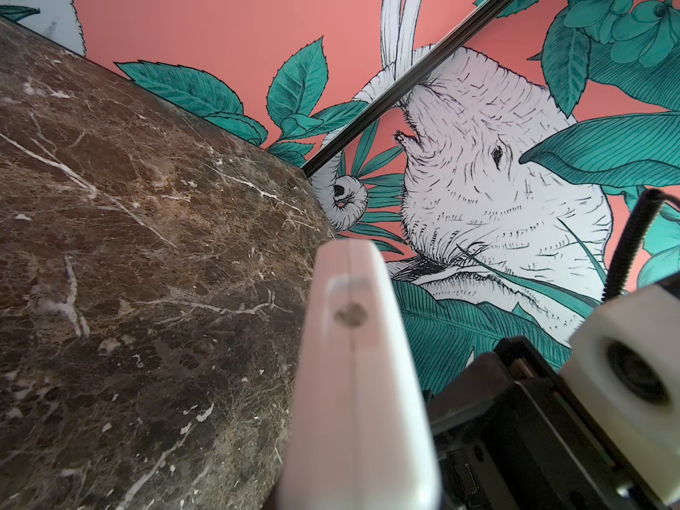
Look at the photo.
Would you say pixel (83, 68) is behind pixel (391, 173), depth-wise, from the camera's view? Answer in JSON.

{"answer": false}

Would you say pixel (148, 200) is behind pixel (358, 44), depth-wise, from the camera's view? Answer in JSON.

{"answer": false}

Would you say pixel (262, 395) is behind pixel (49, 316), depth-wise, from the camera's view? Answer in JSON.

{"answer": true}

Straight-line distance, pixel (614, 215) to pixel (83, 68) in cm? Answer in JSON.

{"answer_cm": 99.8}

Can you tell how far pixel (614, 215) is from the camera in cm? Answer in JSON.

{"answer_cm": 61.6}

Let me check the distance from pixel (358, 44) to pixel (148, 200). (in cm) Answer in JSON.

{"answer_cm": 56.4}

How far is it from pixel (49, 316) over to pixel (262, 395) in cm? Answer in JSON.

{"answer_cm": 20.9}

